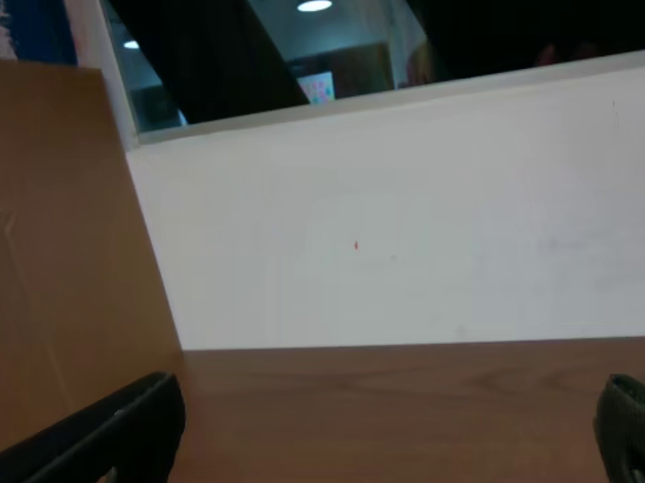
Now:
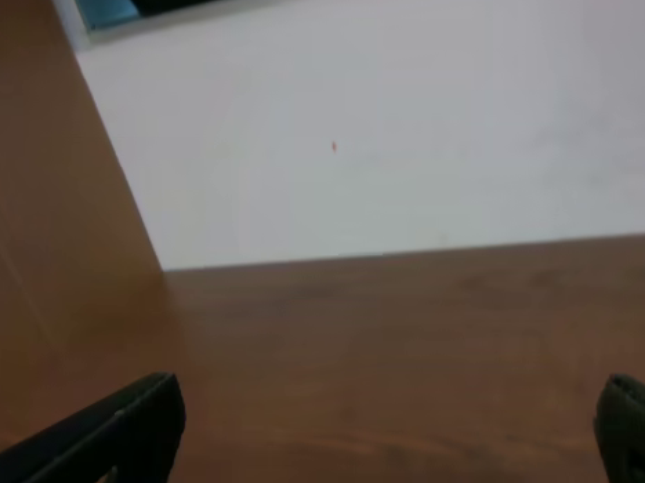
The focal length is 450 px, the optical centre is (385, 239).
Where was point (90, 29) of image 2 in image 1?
[140, 132]
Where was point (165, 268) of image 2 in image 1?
[185, 348]
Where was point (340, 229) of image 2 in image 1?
[355, 319]
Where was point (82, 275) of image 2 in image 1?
[109, 357]
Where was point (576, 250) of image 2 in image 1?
[581, 351]
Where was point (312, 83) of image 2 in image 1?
[337, 187]
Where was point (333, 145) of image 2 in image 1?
[353, 242]
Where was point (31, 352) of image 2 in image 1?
hidden
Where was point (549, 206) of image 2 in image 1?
[554, 306]
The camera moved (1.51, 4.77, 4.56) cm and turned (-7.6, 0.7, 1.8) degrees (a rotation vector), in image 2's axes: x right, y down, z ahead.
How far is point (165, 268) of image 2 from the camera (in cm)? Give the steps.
Match in image 1: (185, 348)
Lens distortion: small
Corrected for the turn = (185, 348) rotated by (7.6, -0.7, -1.8) degrees = (186, 293)
Disparity in y = 293 - 268 = 25 px
Pixels from centre = 293 - 239 = 54 px
Depth = (focal length × move down - pixels from centre × move ahead) / disparity = (450 × 4.77 - 54 × 4.56) / 25 = (2146.5 - 246.24) / 25 = 1900.26 / 25 = 76.0 cm
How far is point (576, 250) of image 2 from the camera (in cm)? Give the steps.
Match in image 1: (581, 351)
Lens distortion: small
Corrected for the turn = (581, 351) rotated by (7.6, -0.7, -1.8) degrees = (573, 283)
Disparity in y = 283 - 250 = 33 px
Pixels from centre = 283 - 239 = 44 px
Depth = (focal length × move down - pixels from centre × move ahead) / disparity = (450 × 4.77 - 44 × 4.56) / 33 = (2146.5 - 200.64) / 33 = 1945.86 / 33 = 59.0 cm
